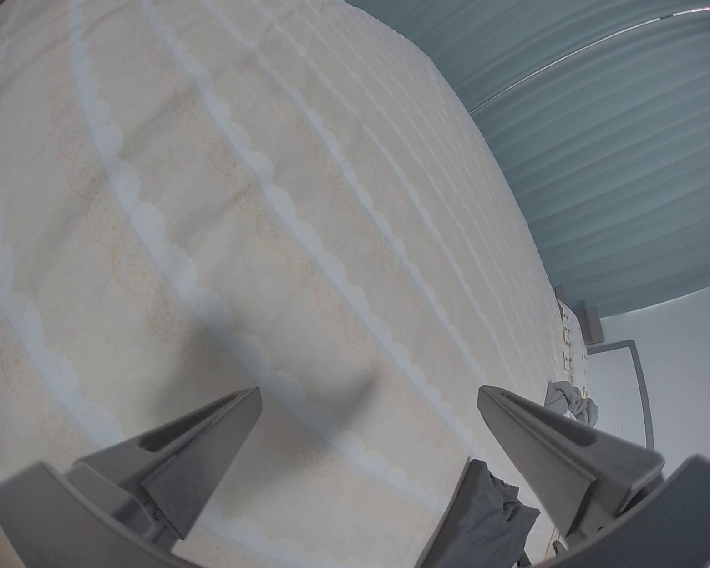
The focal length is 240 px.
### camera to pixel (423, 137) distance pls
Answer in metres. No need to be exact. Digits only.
0.34

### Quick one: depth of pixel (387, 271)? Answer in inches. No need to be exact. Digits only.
8

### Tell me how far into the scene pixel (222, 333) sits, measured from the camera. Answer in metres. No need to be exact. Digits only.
0.11

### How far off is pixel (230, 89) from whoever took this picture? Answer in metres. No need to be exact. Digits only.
0.14

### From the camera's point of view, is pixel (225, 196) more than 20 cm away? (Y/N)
N

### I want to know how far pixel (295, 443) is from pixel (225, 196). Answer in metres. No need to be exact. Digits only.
0.15

